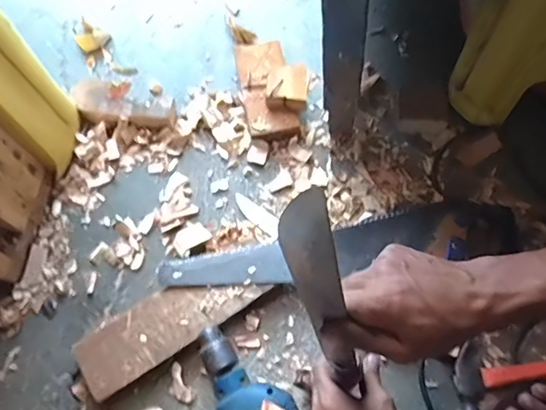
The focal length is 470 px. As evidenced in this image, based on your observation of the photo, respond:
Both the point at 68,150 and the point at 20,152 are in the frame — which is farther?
the point at 68,150

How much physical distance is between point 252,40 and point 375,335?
62.6 centimetres

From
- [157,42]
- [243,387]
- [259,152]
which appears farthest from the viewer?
[157,42]

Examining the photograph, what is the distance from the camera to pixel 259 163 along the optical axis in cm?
72.9

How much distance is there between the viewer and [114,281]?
0.69 meters

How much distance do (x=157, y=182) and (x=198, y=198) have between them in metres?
0.07

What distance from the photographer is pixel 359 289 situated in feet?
1.16

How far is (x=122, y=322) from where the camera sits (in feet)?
2.07

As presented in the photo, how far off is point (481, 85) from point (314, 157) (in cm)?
26.8

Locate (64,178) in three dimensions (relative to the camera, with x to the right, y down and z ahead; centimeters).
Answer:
(-31.8, -4.1, 74.9)

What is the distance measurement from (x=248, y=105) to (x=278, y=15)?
0.22 m

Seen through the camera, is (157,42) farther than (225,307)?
Yes

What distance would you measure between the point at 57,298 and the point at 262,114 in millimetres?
394

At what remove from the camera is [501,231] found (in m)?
0.64

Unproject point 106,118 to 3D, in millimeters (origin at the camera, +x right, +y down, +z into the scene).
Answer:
(-256, -134, 754)

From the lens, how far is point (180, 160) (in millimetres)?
747

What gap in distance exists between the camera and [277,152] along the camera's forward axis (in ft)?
2.41

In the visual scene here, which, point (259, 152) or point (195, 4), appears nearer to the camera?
point (259, 152)

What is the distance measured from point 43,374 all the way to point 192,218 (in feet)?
0.92

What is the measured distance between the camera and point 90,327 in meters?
0.66

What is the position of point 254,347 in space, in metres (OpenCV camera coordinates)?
(-0.023, 0.190, 0.626)

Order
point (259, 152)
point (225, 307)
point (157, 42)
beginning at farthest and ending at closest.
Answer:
point (157, 42) → point (259, 152) → point (225, 307)

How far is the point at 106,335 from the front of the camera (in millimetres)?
622
